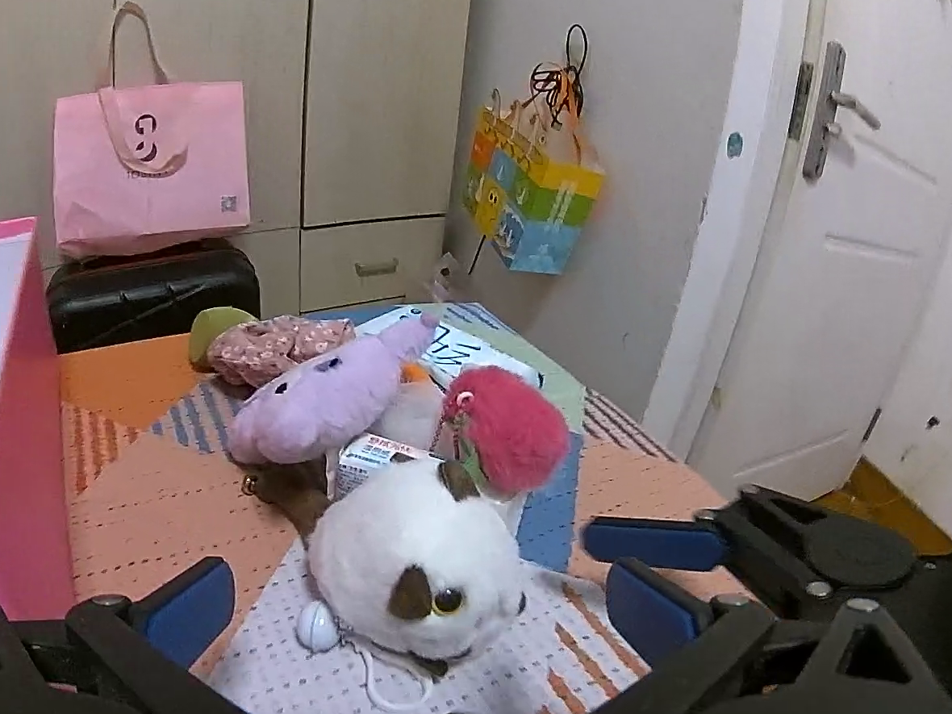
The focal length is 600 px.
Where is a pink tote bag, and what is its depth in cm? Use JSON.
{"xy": [152, 160], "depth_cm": 81.4}
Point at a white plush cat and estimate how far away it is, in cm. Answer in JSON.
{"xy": [416, 563], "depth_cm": 18.6}
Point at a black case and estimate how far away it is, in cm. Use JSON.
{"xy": [154, 297], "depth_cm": 83.5}
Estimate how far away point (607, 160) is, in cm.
85.2
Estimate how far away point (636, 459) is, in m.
0.356
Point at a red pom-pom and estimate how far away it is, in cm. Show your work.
Location: (509, 430)
Edge pixels: (451, 381), (548, 478)
Size in pixels = sqrt((548 - 451)^2 + (478 - 381)^2) = 137 px
True size ≈ 5.9 cm
Distance from the camera = focal length * true size / size in pixels = 600 * 5.9 / 137 = 25.8 cm
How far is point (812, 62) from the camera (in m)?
0.606
